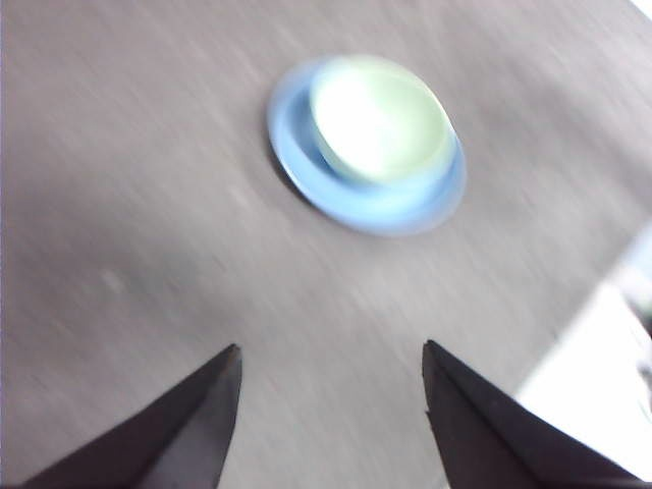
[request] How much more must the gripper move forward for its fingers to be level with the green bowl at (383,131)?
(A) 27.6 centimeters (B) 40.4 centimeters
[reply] (B)
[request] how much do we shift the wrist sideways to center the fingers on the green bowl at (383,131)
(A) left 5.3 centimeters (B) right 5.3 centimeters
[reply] (B)
